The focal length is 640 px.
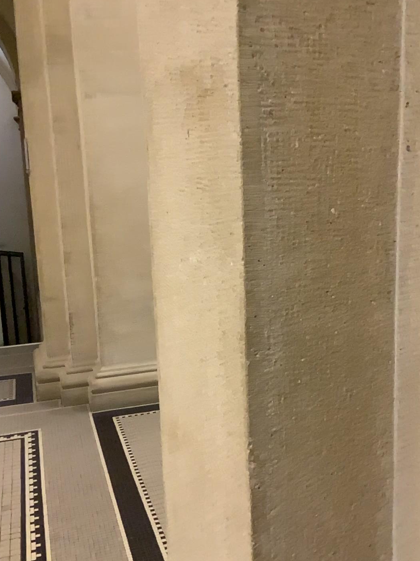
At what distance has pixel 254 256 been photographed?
2.20 feet

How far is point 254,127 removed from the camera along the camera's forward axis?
0.65 metres

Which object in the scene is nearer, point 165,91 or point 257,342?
point 257,342

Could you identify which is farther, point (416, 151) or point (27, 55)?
point (27, 55)

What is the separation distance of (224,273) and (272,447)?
20cm

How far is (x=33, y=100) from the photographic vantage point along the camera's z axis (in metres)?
4.19

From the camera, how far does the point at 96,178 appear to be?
420cm

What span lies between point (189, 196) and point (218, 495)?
0.40 m

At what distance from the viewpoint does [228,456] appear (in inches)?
30.5

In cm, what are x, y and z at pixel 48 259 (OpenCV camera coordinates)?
(-110, -15, 440)

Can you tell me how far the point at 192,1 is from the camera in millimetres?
759

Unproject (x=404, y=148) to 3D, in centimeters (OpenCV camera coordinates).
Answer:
(21, -14, 68)

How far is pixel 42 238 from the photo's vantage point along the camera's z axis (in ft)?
14.3

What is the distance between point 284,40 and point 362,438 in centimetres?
45

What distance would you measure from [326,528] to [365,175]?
0.42 m

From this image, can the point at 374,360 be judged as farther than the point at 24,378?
No

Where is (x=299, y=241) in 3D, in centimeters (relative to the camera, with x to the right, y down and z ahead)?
(10, -4, 68)

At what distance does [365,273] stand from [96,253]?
145 inches

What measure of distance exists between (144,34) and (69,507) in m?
2.57

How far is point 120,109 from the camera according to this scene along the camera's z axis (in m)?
4.10

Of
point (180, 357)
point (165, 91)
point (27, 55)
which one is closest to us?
point (165, 91)

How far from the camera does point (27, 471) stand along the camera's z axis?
344 cm

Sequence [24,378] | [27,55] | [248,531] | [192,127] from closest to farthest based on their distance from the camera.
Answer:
[248,531] → [192,127] → [27,55] → [24,378]
